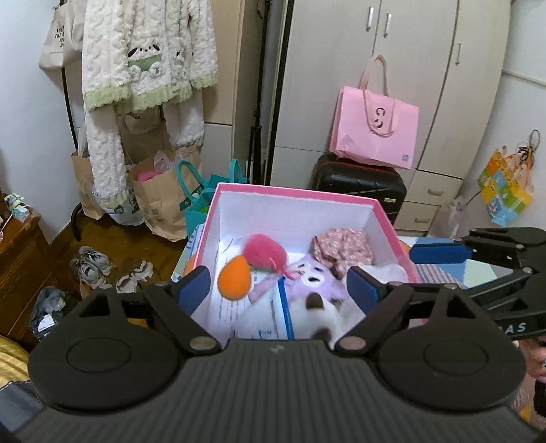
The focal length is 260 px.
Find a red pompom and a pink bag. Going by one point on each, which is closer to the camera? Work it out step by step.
Red pompom: pixel (262, 253), depth ≈ 30.1 cm
Pink bag: pixel (374, 130), depth ≈ 85.0 cm
Compare the depths: 30.1 < 85.0
Closer: red pompom
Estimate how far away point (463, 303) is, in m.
0.071
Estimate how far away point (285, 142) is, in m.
1.024
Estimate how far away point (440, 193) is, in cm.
115.2
